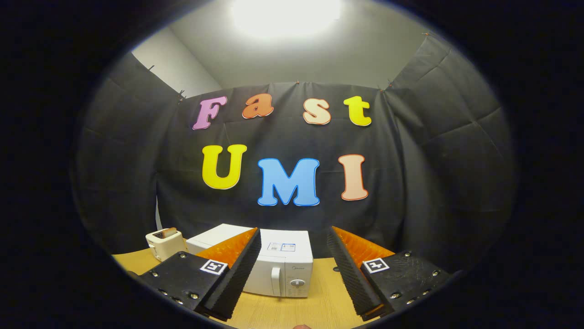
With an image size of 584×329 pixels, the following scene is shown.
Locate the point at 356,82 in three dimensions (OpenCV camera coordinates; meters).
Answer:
(0.965, -1.594, 1.848)

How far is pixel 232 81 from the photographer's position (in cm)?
202.7

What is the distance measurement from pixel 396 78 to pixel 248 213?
136.4 centimetres

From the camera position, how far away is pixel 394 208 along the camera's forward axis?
25.97 inches

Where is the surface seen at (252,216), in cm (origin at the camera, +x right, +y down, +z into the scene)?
(-24.9, 30.8, 80.3)

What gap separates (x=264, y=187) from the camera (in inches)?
32.68

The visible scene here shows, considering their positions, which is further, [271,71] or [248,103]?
[271,71]

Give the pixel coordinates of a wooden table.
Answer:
[315, 306]

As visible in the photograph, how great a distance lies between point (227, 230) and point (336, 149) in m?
0.75

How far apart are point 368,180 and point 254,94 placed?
1.05m

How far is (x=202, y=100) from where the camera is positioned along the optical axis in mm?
980

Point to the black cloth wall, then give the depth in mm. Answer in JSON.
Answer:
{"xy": [411, 183], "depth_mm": 587}

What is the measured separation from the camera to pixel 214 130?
92.3cm

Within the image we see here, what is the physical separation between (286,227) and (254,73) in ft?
8.25

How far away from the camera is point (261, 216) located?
80.3cm

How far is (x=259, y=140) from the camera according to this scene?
894 millimetres

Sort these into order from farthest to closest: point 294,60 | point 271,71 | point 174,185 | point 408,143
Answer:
1. point 271,71
2. point 294,60
3. point 174,185
4. point 408,143

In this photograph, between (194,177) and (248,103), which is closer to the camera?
(194,177)

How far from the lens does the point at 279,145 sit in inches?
34.40
